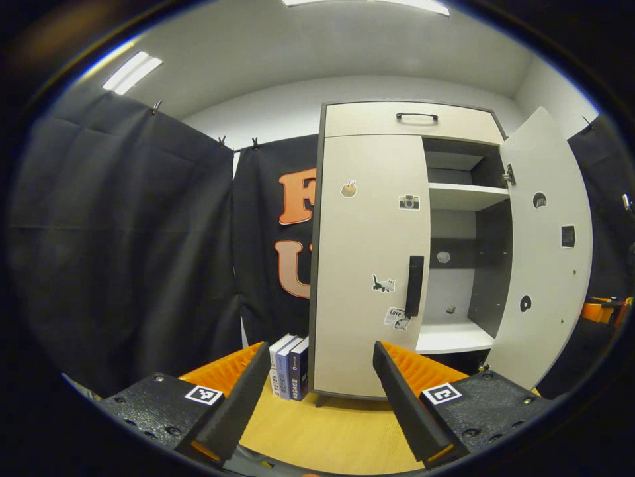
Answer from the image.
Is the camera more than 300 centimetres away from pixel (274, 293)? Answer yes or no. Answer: no
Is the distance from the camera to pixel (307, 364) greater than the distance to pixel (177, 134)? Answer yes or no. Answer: no
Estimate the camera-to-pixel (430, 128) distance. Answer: approx. 42.7 centimetres
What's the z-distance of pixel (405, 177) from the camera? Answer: approx. 44.3 centimetres
